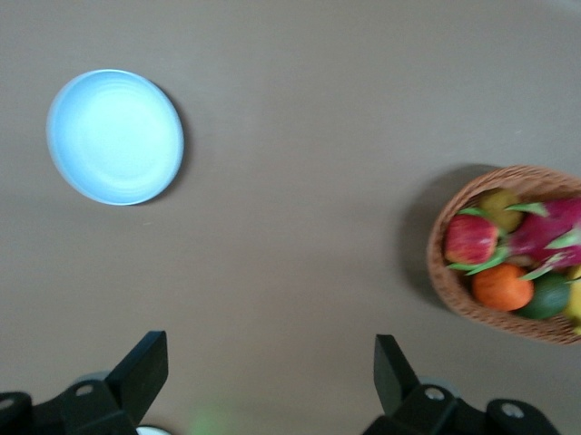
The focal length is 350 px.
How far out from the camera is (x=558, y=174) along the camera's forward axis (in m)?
0.48

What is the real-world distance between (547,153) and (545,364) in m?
0.37

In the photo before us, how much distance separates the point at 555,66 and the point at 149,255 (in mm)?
692

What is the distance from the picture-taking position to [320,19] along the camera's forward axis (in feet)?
1.66

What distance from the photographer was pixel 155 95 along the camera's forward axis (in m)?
0.52

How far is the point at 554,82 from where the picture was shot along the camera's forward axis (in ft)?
1.71

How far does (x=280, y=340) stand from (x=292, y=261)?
0.15m

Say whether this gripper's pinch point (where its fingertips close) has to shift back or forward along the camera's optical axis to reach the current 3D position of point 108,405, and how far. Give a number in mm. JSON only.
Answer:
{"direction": "back", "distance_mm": 66}

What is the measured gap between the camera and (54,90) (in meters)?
0.53

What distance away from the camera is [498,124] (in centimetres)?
53.3

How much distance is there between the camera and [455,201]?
49.4 cm

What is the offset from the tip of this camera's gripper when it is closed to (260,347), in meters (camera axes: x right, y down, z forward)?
(-0.048, 0.160, 0.453)

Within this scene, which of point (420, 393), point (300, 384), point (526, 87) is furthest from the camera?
point (300, 384)

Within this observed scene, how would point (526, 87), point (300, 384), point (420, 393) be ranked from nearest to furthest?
point (420, 393) → point (526, 87) → point (300, 384)

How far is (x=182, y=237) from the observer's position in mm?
578

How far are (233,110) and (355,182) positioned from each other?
0.22 m

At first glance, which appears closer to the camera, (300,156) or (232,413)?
(300,156)

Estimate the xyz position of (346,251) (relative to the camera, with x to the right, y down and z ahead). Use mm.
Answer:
(87, 50, 579)

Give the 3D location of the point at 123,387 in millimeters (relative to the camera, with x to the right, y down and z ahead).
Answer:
(-56, 54, 114)

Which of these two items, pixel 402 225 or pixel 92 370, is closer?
pixel 402 225

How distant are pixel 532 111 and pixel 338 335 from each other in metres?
0.47

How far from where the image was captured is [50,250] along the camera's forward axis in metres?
0.59

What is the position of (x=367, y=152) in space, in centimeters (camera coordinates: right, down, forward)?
(11.4, -10.7, 54.5)

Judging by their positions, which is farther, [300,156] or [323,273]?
[323,273]

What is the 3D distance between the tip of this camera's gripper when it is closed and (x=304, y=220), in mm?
411

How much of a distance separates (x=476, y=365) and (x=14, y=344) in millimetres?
825

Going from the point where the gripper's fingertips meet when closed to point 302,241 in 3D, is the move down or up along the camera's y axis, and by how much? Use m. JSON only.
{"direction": "up", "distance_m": 0.029}
